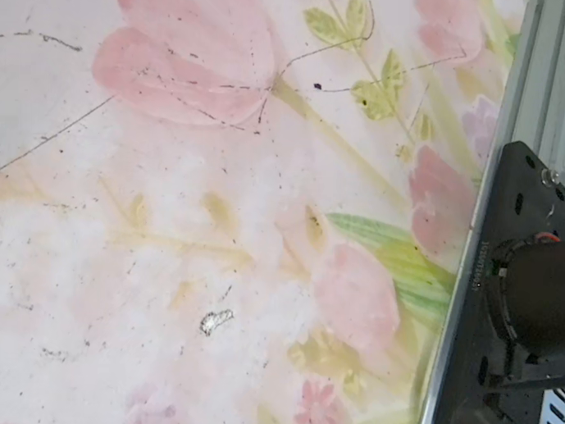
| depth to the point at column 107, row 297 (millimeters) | 219 |
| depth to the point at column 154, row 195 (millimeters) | 236 |
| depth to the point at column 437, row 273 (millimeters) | 346 |
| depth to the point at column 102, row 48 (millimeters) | 227 |
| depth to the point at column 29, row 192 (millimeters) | 203 |
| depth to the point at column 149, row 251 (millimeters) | 232 |
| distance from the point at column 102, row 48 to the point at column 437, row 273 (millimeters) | 226 |
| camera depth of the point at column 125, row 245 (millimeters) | 225 |
